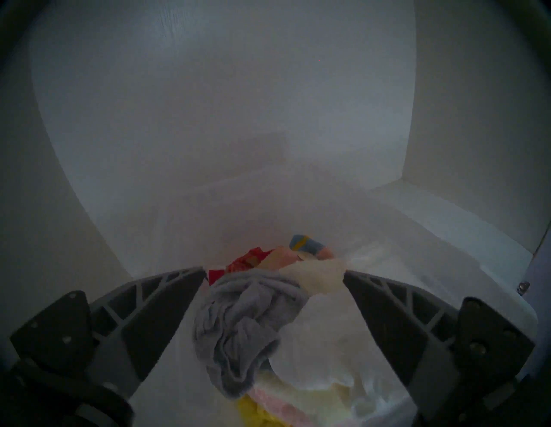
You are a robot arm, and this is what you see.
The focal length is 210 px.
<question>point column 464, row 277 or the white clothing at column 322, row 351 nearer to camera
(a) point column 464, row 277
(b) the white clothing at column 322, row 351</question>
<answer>(b) the white clothing at column 322, row 351</answer>
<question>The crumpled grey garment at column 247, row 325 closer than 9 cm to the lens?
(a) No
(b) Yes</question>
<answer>(a) No</answer>
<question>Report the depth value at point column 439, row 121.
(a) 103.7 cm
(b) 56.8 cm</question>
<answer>(b) 56.8 cm</answer>
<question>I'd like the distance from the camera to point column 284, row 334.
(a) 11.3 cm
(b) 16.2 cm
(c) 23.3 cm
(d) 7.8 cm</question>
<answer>(c) 23.3 cm</answer>
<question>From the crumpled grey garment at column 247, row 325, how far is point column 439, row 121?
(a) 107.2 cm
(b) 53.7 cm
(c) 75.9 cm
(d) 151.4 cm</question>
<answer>(c) 75.9 cm</answer>
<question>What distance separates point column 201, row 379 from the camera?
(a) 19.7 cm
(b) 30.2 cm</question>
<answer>(b) 30.2 cm</answer>
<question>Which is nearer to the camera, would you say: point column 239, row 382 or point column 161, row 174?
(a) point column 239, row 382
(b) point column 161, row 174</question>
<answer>(a) point column 239, row 382</answer>
